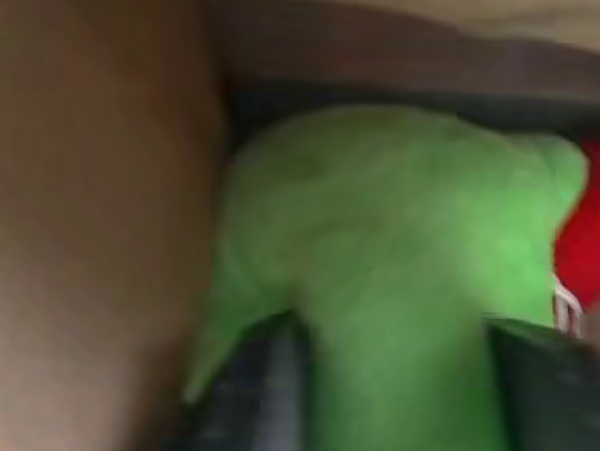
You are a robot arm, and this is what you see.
1. Guess how far the bright green plush toy at [391, 359] is from the lens. Roughly is fine.
~9 cm
2. Guess how far the spot at pixel [337, 219] is from the lens. Roughly is fine.
~11 cm
3. Guess how far the spot at pixel [271, 360] is from the lens. Roughly is fine.
~8 cm
4. Guess how far the spot at pixel [239, 433] is from the lens. Roughly is fine.
~7 cm
5. Guess how far the spot at pixel [302, 203] is from the lens. Roughly is fine.
~12 cm
6. Guess how far the spot at pixel [457, 356] is from the lens. Roughly is fine.
~9 cm
7. distance the spot at pixel [239, 433] and the bright green plush toy at [391, 359]
Roughly is fine.
~3 cm
8. For the spot at pixel [213, 425] and the spot at pixel [340, 276], whose distance to the camera is larger?
the spot at pixel [340, 276]
